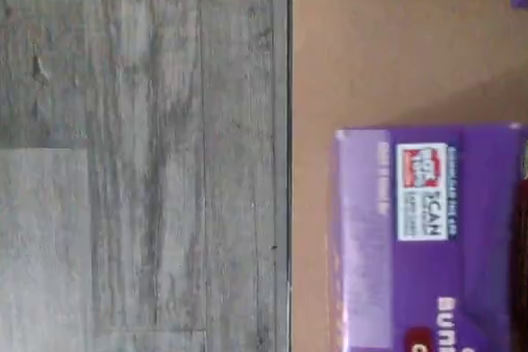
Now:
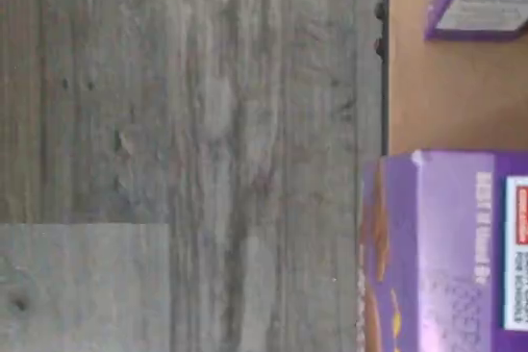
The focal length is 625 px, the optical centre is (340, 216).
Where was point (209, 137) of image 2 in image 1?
[126, 64]
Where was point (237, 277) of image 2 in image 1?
[157, 202]
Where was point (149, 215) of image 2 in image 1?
[68, 140]
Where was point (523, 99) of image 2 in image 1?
[421, 25]
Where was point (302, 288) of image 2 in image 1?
[221, 214]
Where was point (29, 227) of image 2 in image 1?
out of view
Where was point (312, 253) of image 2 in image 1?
[231, 180]
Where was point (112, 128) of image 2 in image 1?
[30, 54]
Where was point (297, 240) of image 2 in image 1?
[215, 166]
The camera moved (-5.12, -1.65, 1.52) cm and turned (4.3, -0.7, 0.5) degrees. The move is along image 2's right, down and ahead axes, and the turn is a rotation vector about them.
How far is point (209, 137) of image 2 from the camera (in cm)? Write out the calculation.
Same point in image 1: (126, 64)
Lens distortion: small
With the camera's turn undone = (126, 64) rotated by (-4.3, 0.7, -0.5) degrees = (137, 115)
Shift in x = 137 - 209 = -72 px
Pixels from centre = 137 - 340 = -203 px
Depth = (focal length * move right - pixels from centre * move ahead) / shift = (625 * (-5.12) - (-203) * 1.52) / (-72) = (-3200 - (-308.56)) / (-72) = -2891.44 / (-72) = 40.2 cm
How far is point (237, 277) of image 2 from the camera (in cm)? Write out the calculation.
Same point in image 1: (157, 202)
Lens distortion: small
With the camera's turn undone = (157, 202) rotated by (-4.3, 0.7, -0.5) degrees = (165, 250)
Shift in x = 165 - 237 = -72 px
Pixels from centre = 165 - 340 = -175 px
Depth = (focal length * move right - pixels from centre * move ahead) / shift = (625 * (-5.12) - (-175) * 1.52) / (-72) = (-3200 - (-266)) / (-72) = -2934 / (-72) = 40.8 cm
